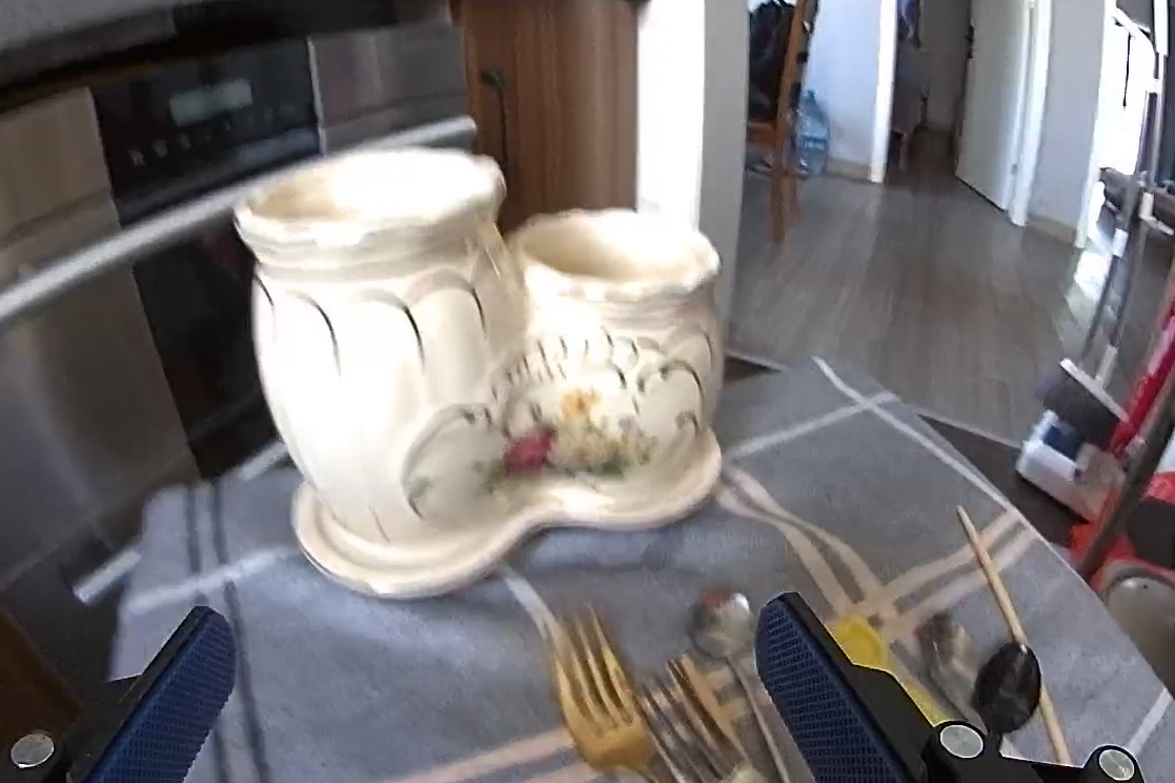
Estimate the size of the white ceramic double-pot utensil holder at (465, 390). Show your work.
Real size ≈ 14.3 cm
Edge pixels: (464, 153), (521, 535)
Apparent size = √((521 − 464)² + (535 − 153)²) = 386 px
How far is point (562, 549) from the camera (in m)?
0.264
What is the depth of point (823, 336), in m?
1.454
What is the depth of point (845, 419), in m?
0.329
